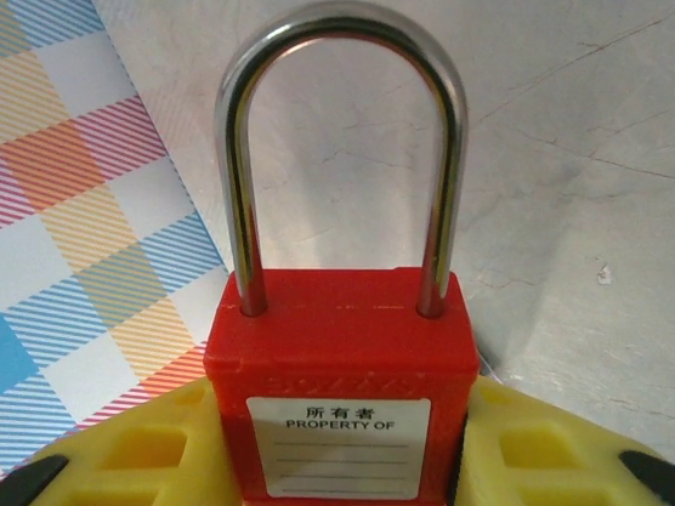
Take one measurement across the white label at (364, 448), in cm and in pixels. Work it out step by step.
True span ≈ 2.6 cm
Endpoints: (259, 447), (424, 449)
Span in pixels = √((424 - 259)² + (449 - 447)²) = 165 px
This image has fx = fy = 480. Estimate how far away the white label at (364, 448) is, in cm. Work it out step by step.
Depth = focal length × true span / span in pixels = 480 × 2.6 / 165 = 7.6 cm
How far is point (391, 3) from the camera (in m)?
0.212
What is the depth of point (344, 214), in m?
0.336
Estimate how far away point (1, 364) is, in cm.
56.2
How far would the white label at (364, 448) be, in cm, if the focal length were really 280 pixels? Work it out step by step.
Depth = focal length × true span / span in pixels = 280 × 2.6 / 165 = 4.4 cm
